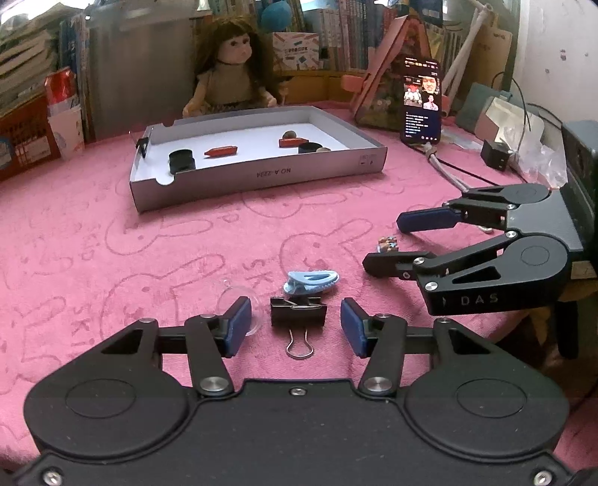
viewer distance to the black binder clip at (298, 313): 6.2in
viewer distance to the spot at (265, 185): 11.6in
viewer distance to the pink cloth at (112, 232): 9.0in
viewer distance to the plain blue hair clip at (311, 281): 7.1in
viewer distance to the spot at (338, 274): 8.1in
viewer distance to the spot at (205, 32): 15.6in
